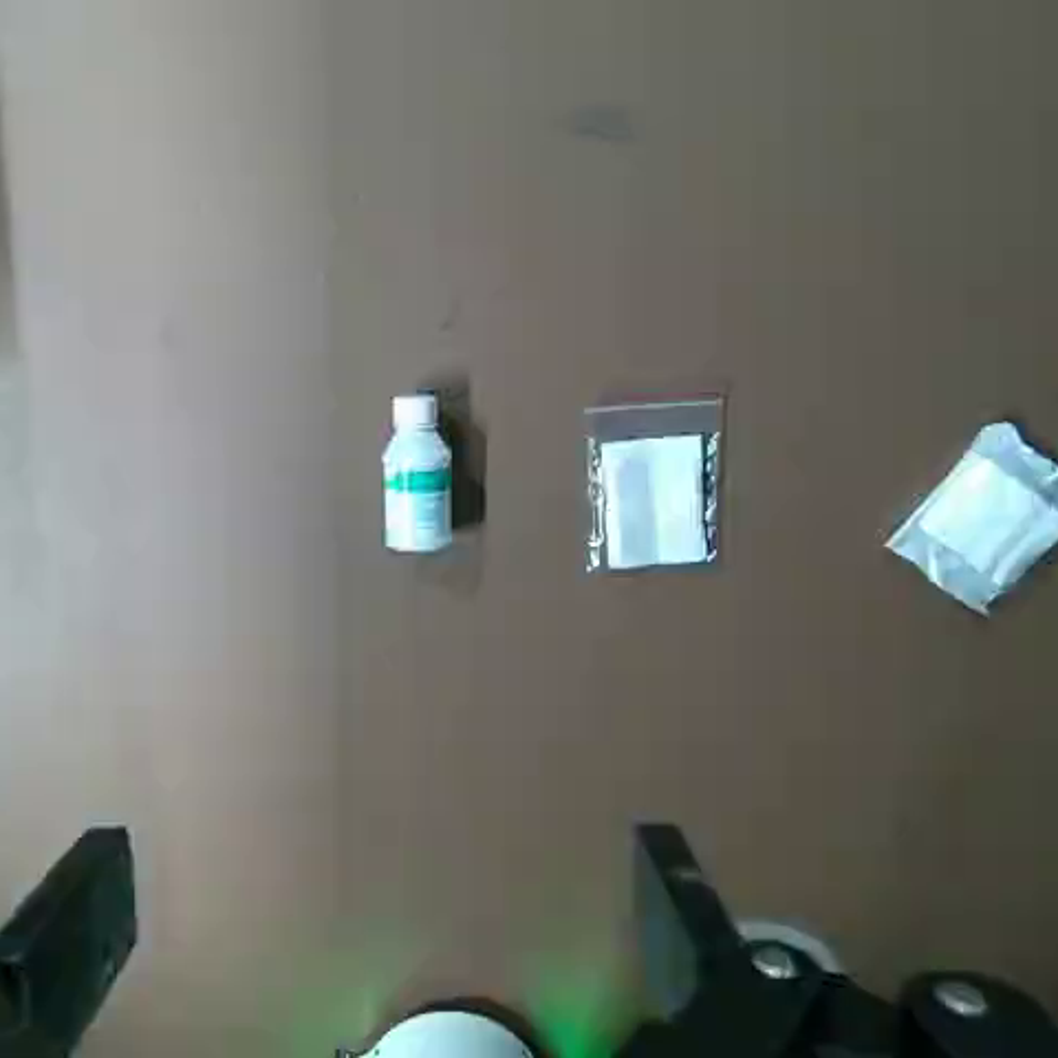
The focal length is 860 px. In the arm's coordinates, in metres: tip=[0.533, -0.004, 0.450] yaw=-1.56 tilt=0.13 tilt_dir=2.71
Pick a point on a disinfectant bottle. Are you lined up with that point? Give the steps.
Disinfectant bottle: at (417, 457)
Spot straight below the gripper: (463, 460)
Offset right in the picture: about -0.028 m
Offset up in the picture: about 0.008 m
Picture right, in the arm's axes = (cos(yaw), sin(yaw)) = (cos(-1.56), sin(-1.56)) = (0.011, -1.000)
Picture up, in the arm's axes = (-sin(yaw), cos(yaw)) = (1.000, 0.011)
Move = offset right * picture right + offset up * picture up = -0.028 * (0.011, -1.000) + 0.008 * (1.000, 0.011) = (0.008, 0.028) m
New position = tip + move = (0.533, -0.004) + (0.008, 0.028) = (0.541, 0.024) m
Length of the move = sqrt(0.008^2 + 0.028^2) = 0.029 m
Lined up (within 0.02 m)? 0.029 >= 0.02, so no
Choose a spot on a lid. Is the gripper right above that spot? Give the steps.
Lid: at (417, 408)
Spot straight below the gripper: (463, 460)
Offset right in the picture: about -0.029 m
Offset up in the picture: about 0.037 m
Picture right, in the arm's axes = (cos(yaw), sin(yaw)) = (cos(-1.56), sin(-1.56)) = (0.011, -1.000)
Picture up, in the arm's axes = (-sin(yaw), cos(yaw)) = (1.000, 0.011)
Move = offset right * picture right + offset up * picture up = -0.029 * (0.011, -1.000) + 0.037 * (1.000, 0.011) = (0.037, 0.029) m
New position = tip + move = (0.533, -0.004) + (0.037, 0.029) = (0.570, 0.025) m
Length of the move = sqrt(0.037^2 + 0.029^2) = 0.047 m
Lined up (within 0.02 m)? 0.047 >= 0.02, so no
